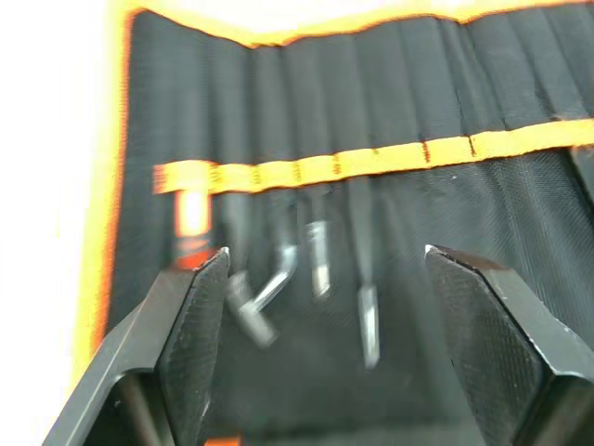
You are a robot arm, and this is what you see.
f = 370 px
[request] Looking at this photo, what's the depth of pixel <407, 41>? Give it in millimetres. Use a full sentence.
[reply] Pixel <407, 41> has a depth from the camera of 162 mm.
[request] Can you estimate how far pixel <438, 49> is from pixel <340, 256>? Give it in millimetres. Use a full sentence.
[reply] Measured in 3D, the distance from pixel <340, 256> to pixel <438, 49> is 103 mm.
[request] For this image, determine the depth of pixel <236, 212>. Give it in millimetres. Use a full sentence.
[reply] Measured from the camera, pixel <236, 212> is 141 mm away.
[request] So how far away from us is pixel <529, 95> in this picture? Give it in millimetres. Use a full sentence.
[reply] In this image, the depth of pixel <529, 95> is roughly 150 mm.
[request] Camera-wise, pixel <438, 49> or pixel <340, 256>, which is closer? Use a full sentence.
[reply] Of pixel <438, 49> and pixel <340, 256>, the one in front from the camera's view is pixel <340, 256>.
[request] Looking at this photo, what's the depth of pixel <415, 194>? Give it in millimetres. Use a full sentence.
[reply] The distance from the camera to pixel <415, 194> is 141 mm.
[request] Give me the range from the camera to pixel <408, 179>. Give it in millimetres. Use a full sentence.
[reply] The estimated depth of pixel <408, 179> from the camera is 143 mm.
